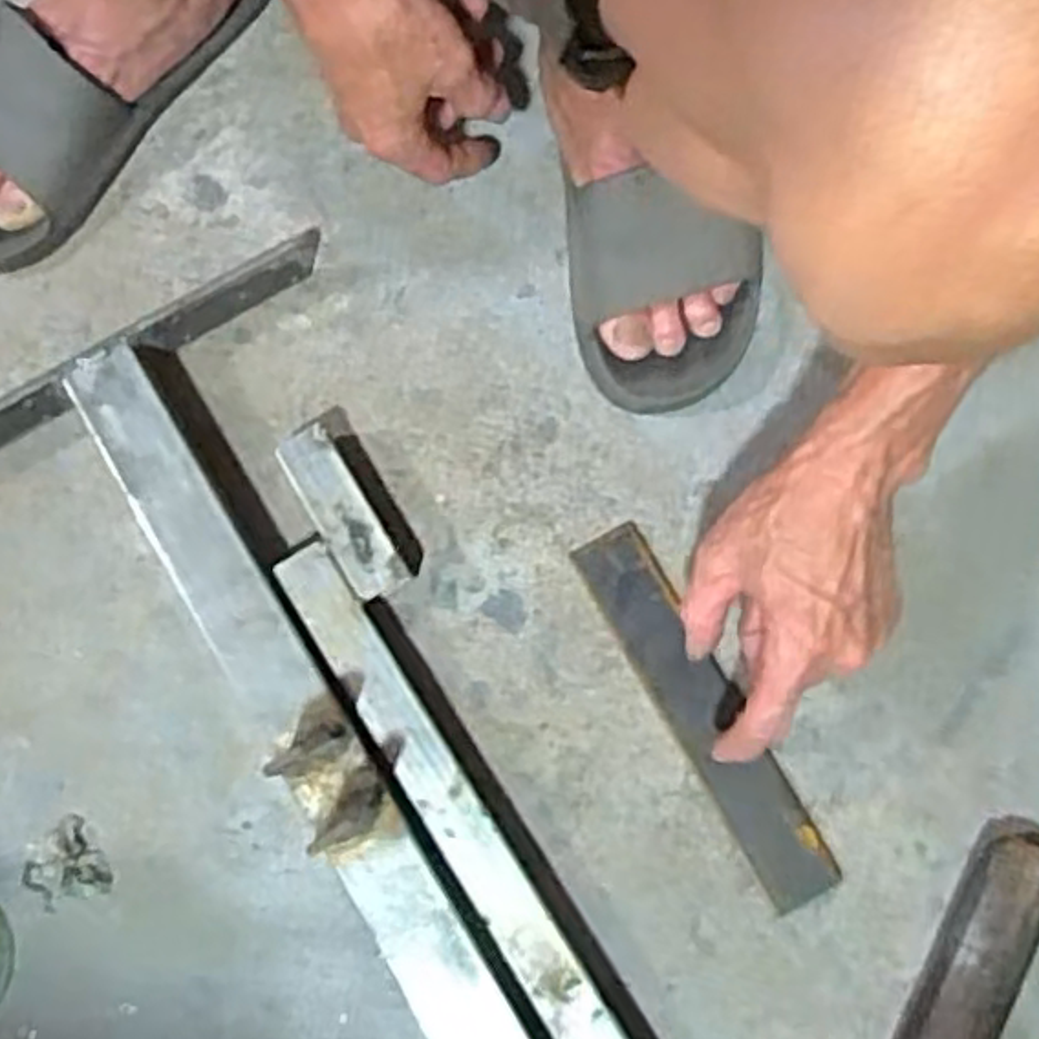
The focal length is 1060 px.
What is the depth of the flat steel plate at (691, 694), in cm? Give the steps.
Endpoints: (601, 536), (815, 900)
Real size ≈ 22.1 cm
Size in the image = √((815 − 601)² + (900 − 536)²) = 422 px
Depth = focal length × real size / size in the image = 1060 × 22.1 / 422 = 55.5 cm
